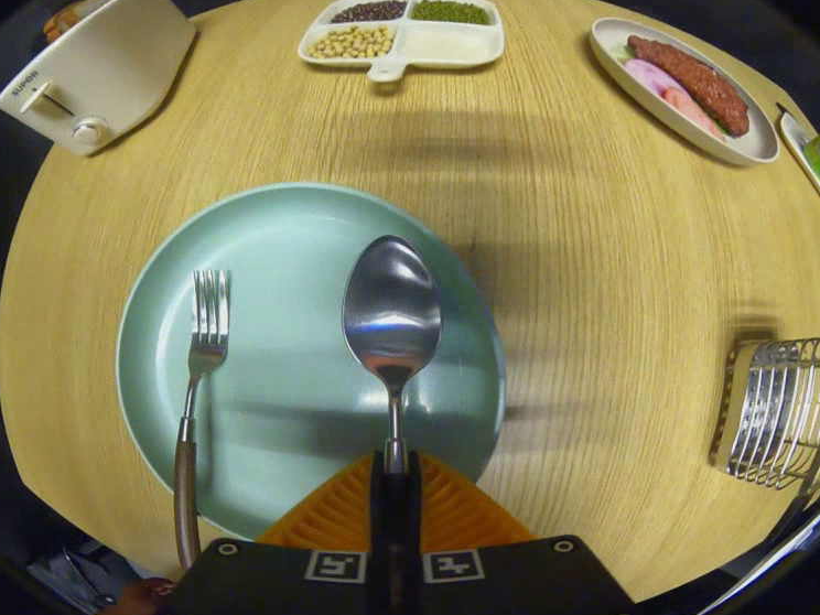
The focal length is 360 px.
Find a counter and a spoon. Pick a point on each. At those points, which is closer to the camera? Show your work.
Counter: pixel (597, 297), depth ≈ 18.1 cm
Spoon: pixel (392, 312), depth ≈ 14.3 cm
Depths: 14.3 < 18.1
Answer: spoon
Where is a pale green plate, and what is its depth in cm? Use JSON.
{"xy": [283, 230], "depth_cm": 18.9}
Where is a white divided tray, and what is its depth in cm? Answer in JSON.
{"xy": [389, 68], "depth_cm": 19.5}
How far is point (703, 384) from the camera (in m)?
0.164
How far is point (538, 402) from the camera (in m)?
0.177
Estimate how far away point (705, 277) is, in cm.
17.2
